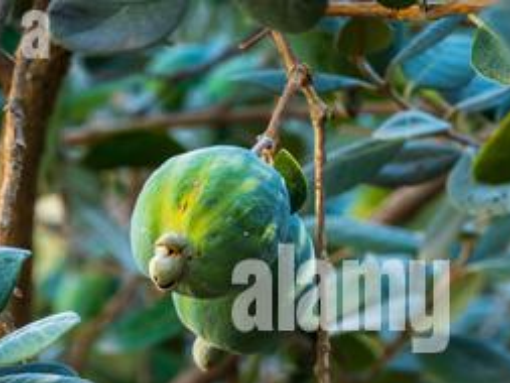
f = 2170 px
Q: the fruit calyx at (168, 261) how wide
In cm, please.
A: Roughly 1.0 centimetres.
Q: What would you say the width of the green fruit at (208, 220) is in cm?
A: The green fruit at (208, 220): about 4.1 centimetres.
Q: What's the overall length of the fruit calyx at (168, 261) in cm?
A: 1.6 centimetres or so.
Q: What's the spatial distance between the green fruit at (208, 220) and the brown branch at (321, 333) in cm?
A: ~5.5 centimetres
